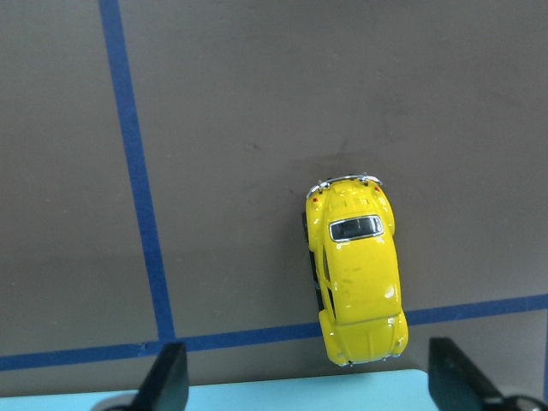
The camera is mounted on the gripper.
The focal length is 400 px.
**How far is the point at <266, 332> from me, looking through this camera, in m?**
roughly 0.243 meters

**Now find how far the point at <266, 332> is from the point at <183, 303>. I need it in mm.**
roughly 53 millimeters

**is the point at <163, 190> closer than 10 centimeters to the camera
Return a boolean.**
false

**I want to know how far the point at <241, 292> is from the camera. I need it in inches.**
roughly 9.3 inches

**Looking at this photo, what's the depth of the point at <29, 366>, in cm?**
roughly 24.3 centimeters

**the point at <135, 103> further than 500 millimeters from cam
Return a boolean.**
false

